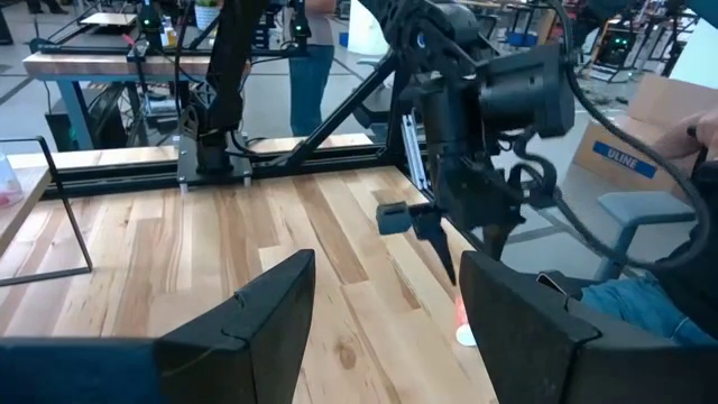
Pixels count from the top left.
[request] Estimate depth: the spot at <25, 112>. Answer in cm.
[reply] 273.1 centimetres.
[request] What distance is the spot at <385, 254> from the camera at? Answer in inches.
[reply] 21.3 inches from the camera.
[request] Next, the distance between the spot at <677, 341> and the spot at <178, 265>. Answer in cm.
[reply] roughly 79.8 centimetres
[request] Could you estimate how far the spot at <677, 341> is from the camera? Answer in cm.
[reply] Roughly 60.4 centimetres.
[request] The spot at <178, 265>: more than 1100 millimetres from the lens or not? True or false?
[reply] False
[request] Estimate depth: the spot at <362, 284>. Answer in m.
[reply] I'd estimate 0.485 metres.
